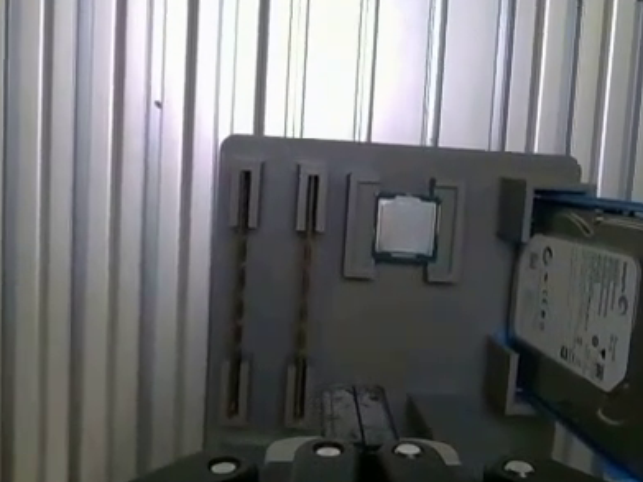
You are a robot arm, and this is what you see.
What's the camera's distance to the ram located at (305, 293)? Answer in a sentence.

The z-distance from the camera to the ram located at (305, 293) is 36.8 cm.

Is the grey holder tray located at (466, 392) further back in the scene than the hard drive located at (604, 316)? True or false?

True.

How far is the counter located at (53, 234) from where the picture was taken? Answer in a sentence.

By my estimate, the counter located at (53, 234) is 36.6 cm from the camera.

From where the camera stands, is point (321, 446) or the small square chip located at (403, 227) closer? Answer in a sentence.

Of the small square chip located at (403, 227) and point (321, 446), the one nearer the lens is point (321, 446).

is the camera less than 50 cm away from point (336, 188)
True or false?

True.

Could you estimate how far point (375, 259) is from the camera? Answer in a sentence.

The distance from the camera to point (375, 259) is 36.3 cm.

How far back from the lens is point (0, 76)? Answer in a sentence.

From the lens, point (0, 76) is about 35.3 cm away.

